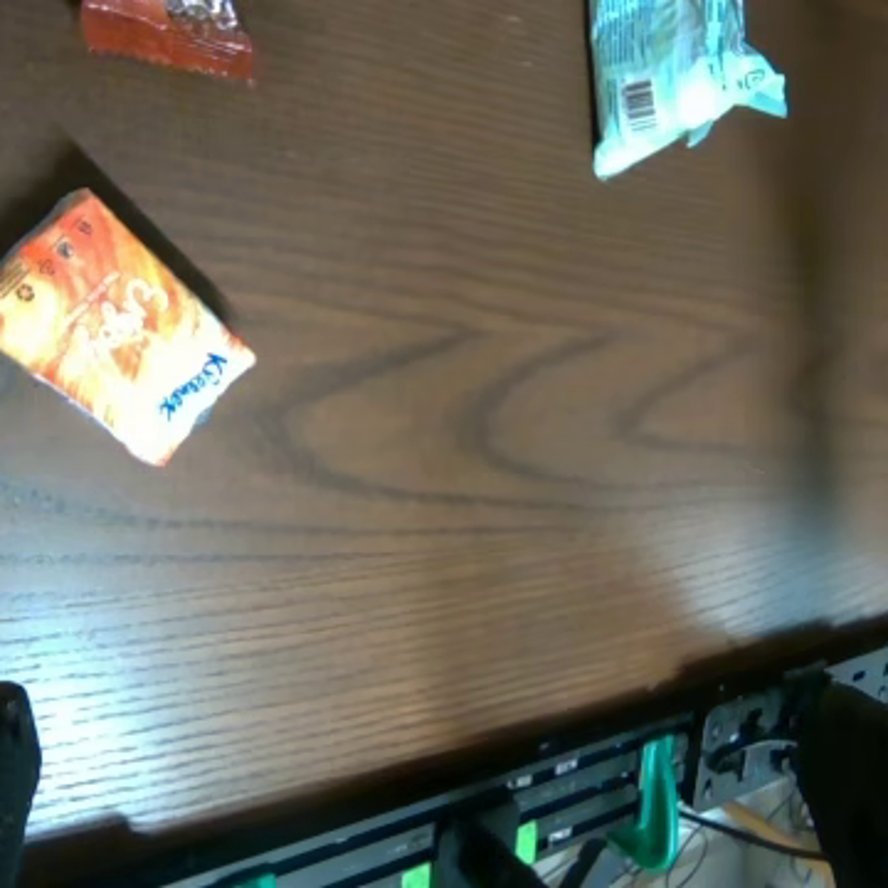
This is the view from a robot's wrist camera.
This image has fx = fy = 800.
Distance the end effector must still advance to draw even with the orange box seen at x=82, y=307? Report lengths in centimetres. About 15.6 centimetres.
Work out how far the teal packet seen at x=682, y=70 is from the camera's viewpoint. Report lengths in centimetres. About 34.7 centimetres.
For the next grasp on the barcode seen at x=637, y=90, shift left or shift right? Right.
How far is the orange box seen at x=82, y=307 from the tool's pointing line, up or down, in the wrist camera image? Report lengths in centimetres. Up: 0.6 centimetres.
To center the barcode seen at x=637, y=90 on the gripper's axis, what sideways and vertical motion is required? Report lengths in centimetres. Right: 9.8 centimetres, then up: 5.8 centimetres.
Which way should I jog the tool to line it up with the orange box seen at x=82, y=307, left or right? Left.
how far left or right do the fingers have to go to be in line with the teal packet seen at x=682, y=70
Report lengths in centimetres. Right: 11.6 centimetres.
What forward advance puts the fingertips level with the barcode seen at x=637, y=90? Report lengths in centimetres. About 31.5 centimetres.
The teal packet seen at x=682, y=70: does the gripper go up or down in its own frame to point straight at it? Up.
